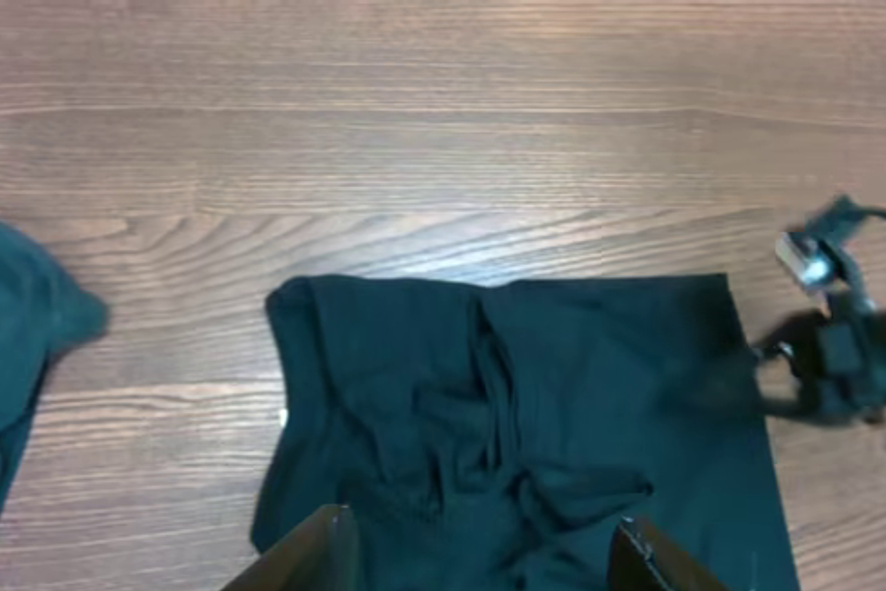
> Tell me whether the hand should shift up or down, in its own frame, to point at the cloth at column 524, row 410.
Down.
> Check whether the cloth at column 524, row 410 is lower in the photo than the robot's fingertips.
No.
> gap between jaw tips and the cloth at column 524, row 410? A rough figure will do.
Roughly 36 cm.
